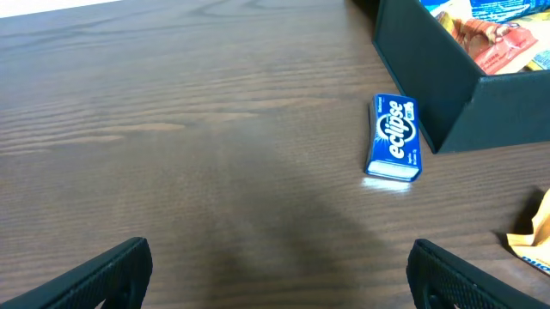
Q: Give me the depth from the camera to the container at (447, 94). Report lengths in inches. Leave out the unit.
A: 8.4
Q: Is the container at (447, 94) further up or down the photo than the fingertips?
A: up
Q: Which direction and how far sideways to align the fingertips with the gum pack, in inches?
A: 3.7 to the right
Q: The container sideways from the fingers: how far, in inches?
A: 5.1 to the right
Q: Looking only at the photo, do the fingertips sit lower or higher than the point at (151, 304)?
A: higher
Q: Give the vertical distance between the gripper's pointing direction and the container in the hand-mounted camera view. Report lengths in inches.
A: 0.8 up
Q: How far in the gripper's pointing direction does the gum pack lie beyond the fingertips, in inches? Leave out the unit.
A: 5.3
